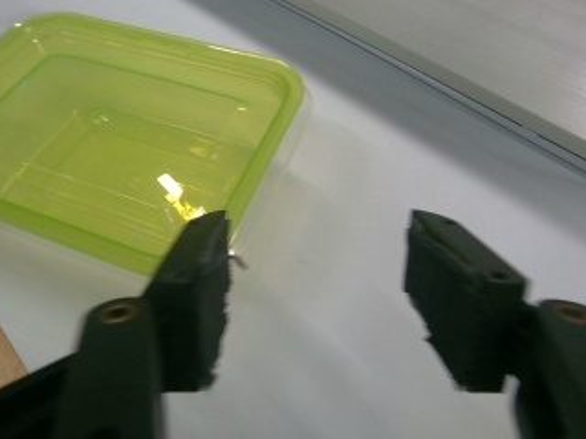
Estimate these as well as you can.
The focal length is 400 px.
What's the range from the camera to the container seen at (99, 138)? 220 millimeters.
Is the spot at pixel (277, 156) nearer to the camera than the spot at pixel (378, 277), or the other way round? Pretty sure it's the spot at pixel (378, 277).
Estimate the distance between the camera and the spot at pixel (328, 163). About 210 millimeters.
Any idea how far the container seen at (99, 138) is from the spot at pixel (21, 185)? Looks like 47 millimeters.
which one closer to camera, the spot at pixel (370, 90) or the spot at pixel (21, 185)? The spot at pixel (21, 185) is nearer.
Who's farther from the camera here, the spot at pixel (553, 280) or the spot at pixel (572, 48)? The spot at pixel (572, 48) is further.
